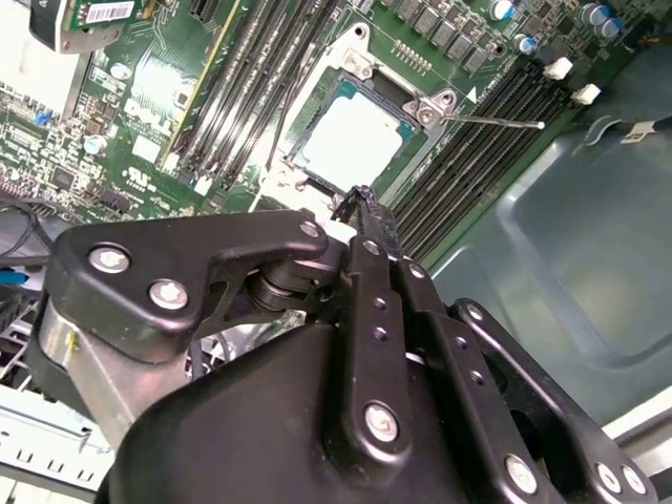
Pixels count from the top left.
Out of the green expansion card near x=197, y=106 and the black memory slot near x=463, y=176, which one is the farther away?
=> The black memory slot lies farther out.
